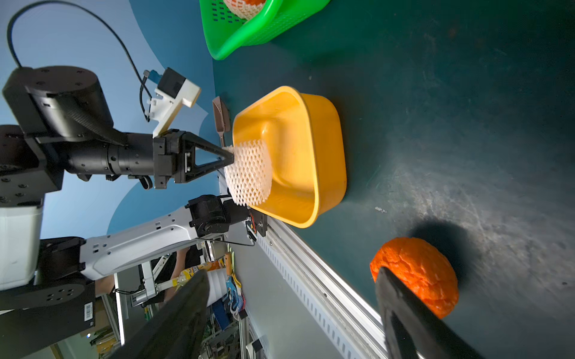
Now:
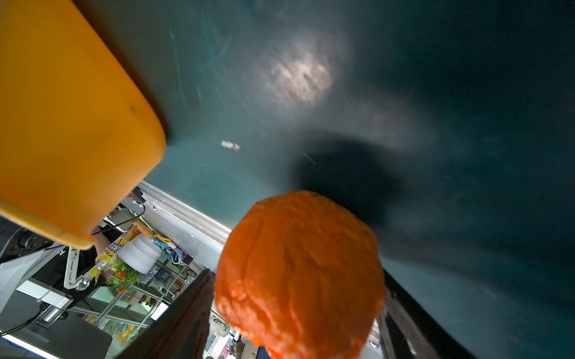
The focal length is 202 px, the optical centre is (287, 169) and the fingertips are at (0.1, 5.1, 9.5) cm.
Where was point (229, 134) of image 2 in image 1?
[381, 204]
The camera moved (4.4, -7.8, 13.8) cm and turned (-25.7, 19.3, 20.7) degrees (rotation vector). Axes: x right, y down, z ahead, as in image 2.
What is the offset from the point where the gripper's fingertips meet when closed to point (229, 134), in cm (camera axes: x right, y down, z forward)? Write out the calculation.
Same point in image 1: (381, 204)
Lens distortion: small
With the camera's turn undone = (381, 204) rotated by (25.7, -19.3, -20.7) degrees = (300, 91)
Shift in x = 300 − 229 = 71 px
Pixels from centre = 300 − 287 = 13 px
Depth = (focal length × move right − pixels from centre × move ahead) / shift = (202 × 4.4 − 13 × 13.8) / 71 = (888.8 − 179.4) / 71 = 709.4 / 71 = 10.0 cm
Right of the camera = (x − centre x) × depth / focal length = (229 − 287) × 10.0 / 202 = -2.9 cm
Down from the camera = (y − centre y) × depth / focal length = (134 − 169) × 10.0 / 202 = -1.7 cm
From the fingertips = (right, down, depth) − fingertips = (-2.9, -1.7, 10.0) − (0.1, 5.1, 9.5) = (-3.0, -6.8, 0.5) cm
Between the fingers? no
